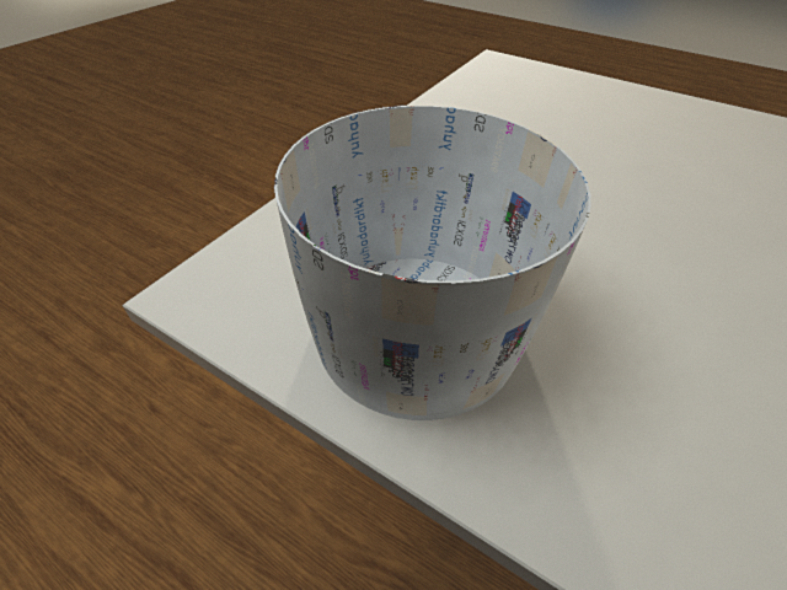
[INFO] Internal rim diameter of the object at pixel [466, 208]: 233 millimetres
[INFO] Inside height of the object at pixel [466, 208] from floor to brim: 186 millimetres
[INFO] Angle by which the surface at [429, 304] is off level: 90°
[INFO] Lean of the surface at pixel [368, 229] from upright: 4°
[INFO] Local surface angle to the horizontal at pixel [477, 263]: 84°
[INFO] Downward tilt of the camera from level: 47°
